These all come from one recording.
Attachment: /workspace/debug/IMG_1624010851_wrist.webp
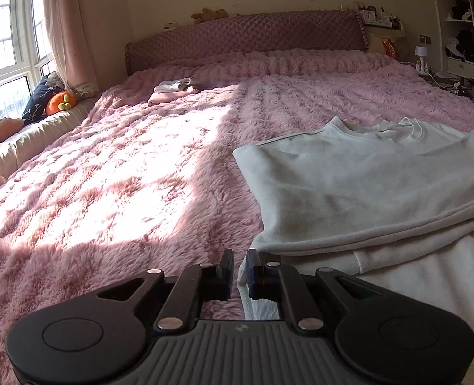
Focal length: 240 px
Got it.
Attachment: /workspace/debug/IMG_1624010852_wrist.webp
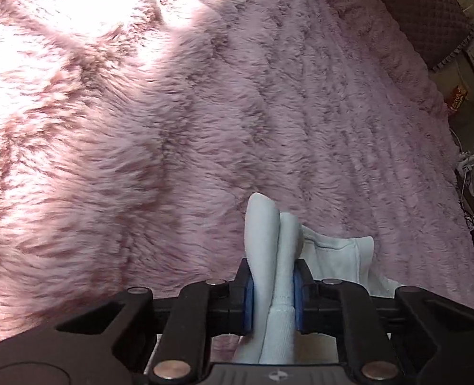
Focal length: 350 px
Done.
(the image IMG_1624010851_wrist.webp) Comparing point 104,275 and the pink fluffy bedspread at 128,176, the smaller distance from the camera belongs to point 104,275.
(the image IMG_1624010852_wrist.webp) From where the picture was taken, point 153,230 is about 6.7 inches away.
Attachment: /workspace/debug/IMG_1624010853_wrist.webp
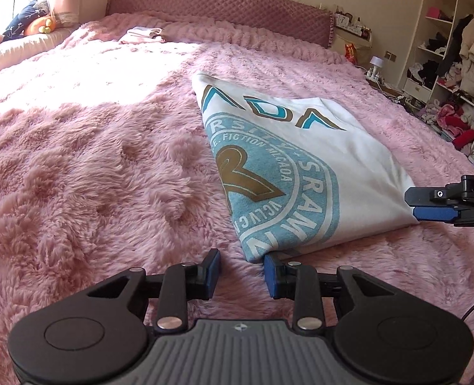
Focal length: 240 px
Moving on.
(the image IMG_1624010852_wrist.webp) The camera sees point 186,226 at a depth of 7.4 inches.
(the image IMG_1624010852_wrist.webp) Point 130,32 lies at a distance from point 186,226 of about 5.6 inches.
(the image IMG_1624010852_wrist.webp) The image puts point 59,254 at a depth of 5.1 inches.
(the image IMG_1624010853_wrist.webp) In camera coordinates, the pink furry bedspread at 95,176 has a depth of 7.4 inches.
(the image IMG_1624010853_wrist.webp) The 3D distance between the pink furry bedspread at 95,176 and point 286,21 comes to 83.8 inches.
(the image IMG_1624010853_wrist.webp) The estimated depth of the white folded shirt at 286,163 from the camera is 8.2 inches.
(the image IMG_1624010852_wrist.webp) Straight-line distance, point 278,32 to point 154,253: 16.1 inches.
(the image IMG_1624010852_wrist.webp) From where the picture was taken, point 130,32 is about 8.8 inches away.
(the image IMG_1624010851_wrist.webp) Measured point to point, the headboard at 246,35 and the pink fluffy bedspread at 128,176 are 66.6 inches apart.
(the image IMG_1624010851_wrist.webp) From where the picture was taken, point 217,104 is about 31.0 inches away.
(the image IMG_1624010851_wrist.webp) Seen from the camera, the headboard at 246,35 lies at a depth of 61.2 inches.
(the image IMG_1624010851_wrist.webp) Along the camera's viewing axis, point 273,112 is 22.4 inches out.
